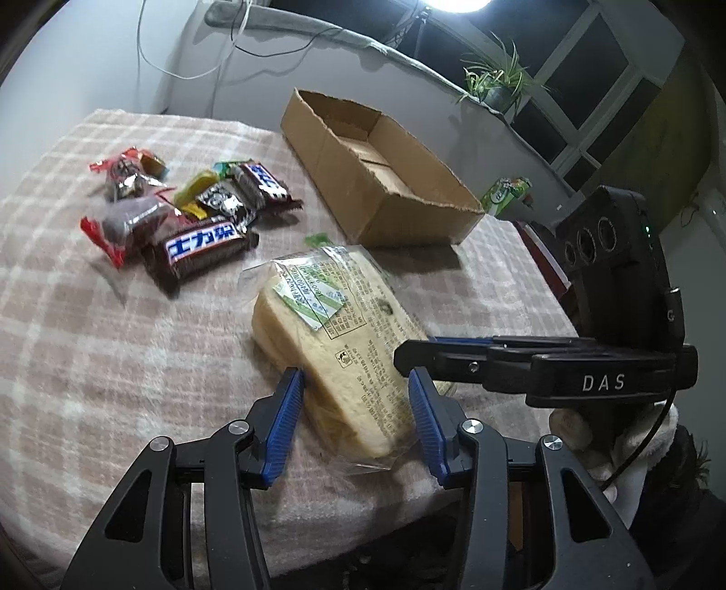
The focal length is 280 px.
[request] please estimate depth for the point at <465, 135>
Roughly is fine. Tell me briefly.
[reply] 74 centimetres from the camera.
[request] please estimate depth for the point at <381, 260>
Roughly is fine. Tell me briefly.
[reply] 25 centimetres from the camera.
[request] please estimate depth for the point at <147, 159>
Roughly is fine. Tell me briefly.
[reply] 16 centimetres from the camera.
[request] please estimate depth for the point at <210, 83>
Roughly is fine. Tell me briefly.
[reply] 48 centimetres from the camera.
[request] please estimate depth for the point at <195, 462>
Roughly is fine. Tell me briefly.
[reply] 6 centimetres from the camera.
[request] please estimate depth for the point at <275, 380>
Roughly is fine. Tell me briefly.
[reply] 14 centimetres from the camera.
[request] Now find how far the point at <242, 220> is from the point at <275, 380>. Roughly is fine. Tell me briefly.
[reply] Around 12 centimetres.
